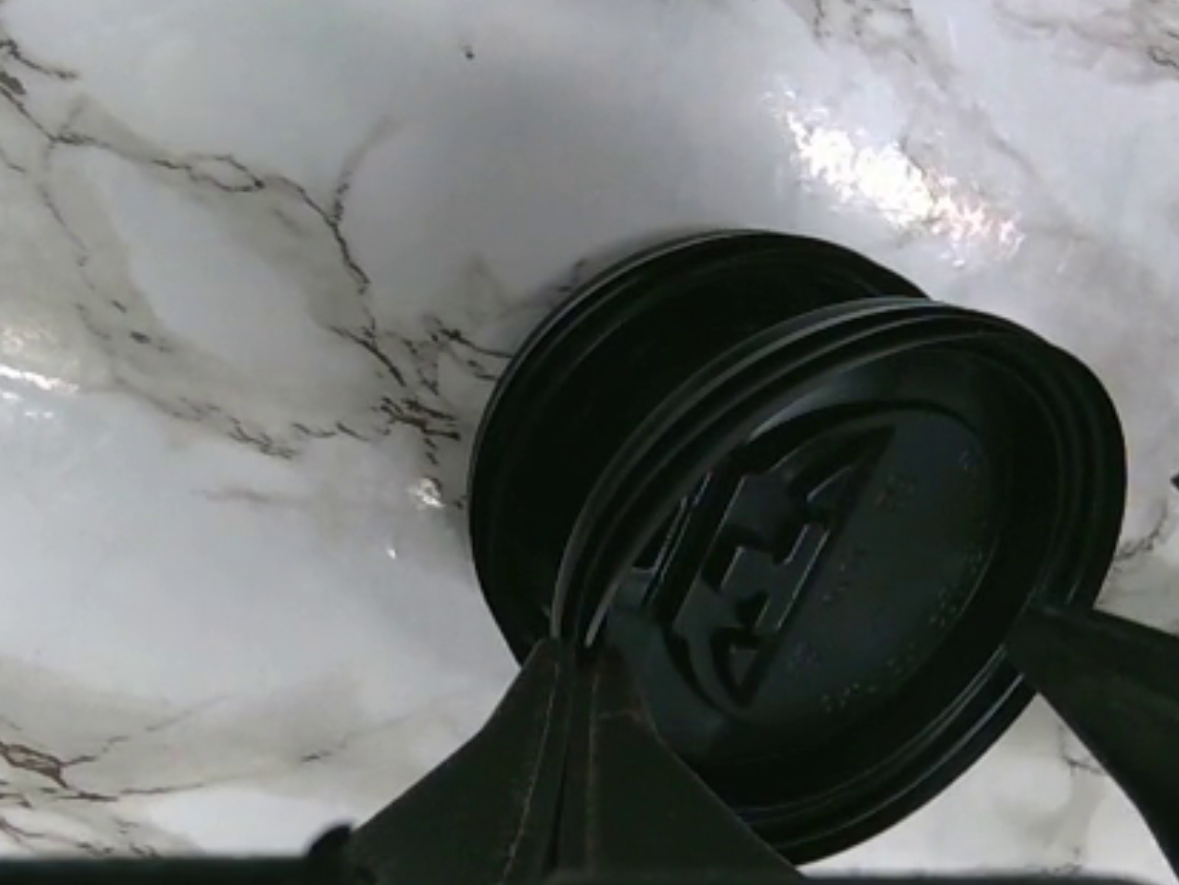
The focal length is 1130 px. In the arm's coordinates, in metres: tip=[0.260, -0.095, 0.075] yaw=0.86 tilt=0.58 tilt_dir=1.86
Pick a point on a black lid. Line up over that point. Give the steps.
Black lid: pixel (802, 491)
Where the gripper would land: (519, 567)
Error right in the picture: about 0.037 m
Error up in the picture: about 0.016 m
Picture right, in the arm's axes = (cos(yaw), sin(yaw)) = (cos(0.86), sin(0.86)) = (0.652, 0.758)
Picture up, in the arm's axes = (-sin(yaw), cos(yaw)) = (-0.758, 0.652)
Move = error right * picture right + error up * picture up = 0.037 * (0.652, 0.758) + 0.016 * (-0.758, 0.652) = (0.012, 0.038) m
New position = tip + move = (0.260, -0.095) + (0.012, 0.038) = (0.272, -0.057) m
Distance to move = sqrt(0.012^2 + 0.038^2) = 0.040 m
Lined up before moving (within 0.02 m)? 0.040 >= 0.02, so no
